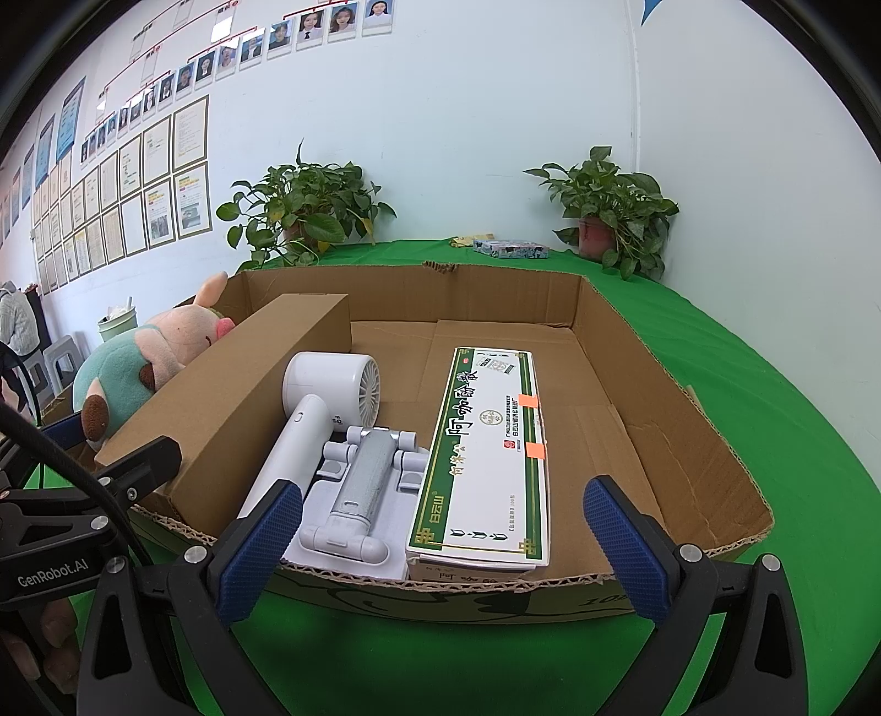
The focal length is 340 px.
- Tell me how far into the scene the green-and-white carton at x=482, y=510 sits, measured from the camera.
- 14.4 cm
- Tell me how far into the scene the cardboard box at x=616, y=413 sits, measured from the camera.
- 25.6 cm
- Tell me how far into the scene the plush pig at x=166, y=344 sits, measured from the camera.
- 19.6 cm
